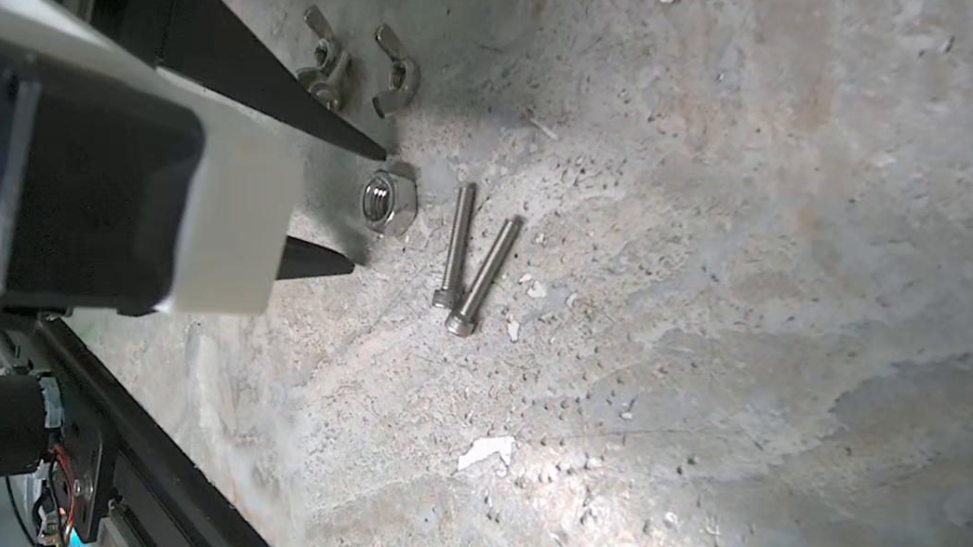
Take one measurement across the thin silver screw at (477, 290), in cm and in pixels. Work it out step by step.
Actual span ≈ 3.7 cm
Endpoints: (456, 334), (515, 216)
Span in the image = √((515 - 456)² + (334 - 216)²) = 132 px
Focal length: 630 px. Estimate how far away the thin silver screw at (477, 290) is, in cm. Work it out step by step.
Distance from the camera = focal length · actual span / span in the image = 630 · 3.7 / 132 = 17.7 cm
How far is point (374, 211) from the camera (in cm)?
22.4
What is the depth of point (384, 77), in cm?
22.7
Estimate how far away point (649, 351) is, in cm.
15.5
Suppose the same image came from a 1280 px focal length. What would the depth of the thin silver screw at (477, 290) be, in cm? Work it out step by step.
Distance from the camera = focal length · actual span / span in the image = 1280 · 3.7 / 132 = 35.9 cm
